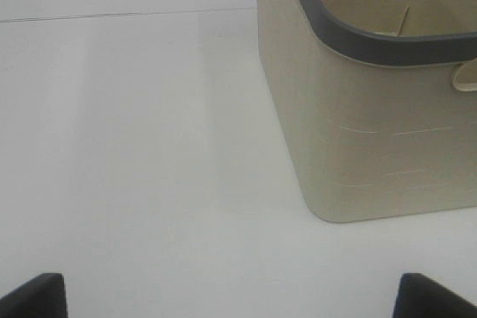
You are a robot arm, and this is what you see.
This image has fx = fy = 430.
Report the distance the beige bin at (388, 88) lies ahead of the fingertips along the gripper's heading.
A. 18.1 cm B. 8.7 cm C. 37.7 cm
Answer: A. 18.1 cm
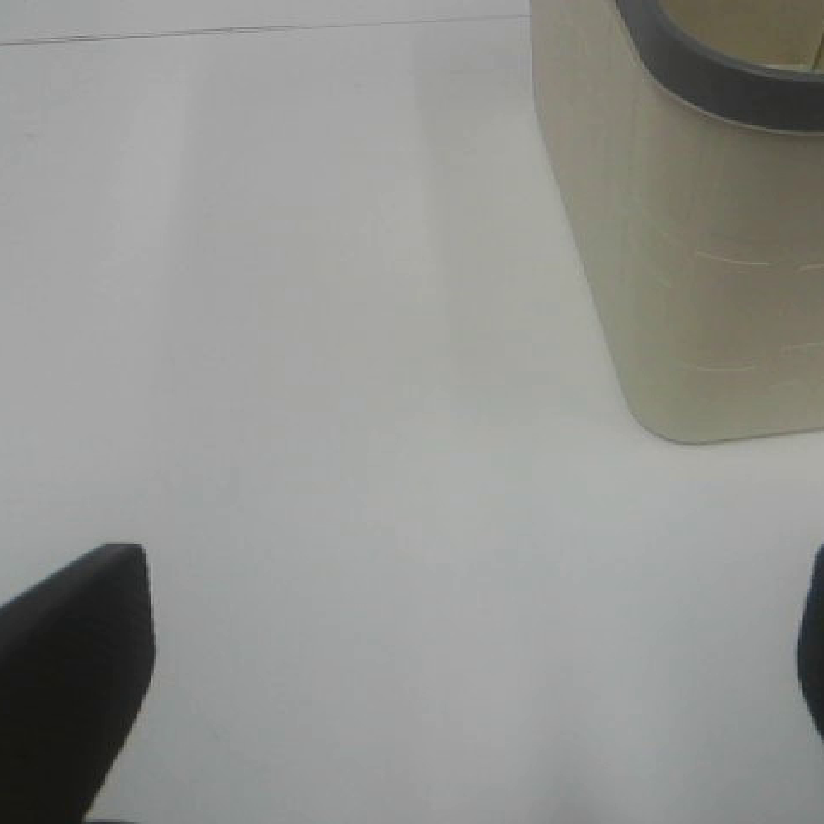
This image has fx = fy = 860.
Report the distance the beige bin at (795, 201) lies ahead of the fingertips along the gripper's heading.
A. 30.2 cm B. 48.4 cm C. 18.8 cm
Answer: C. 18.8 cm
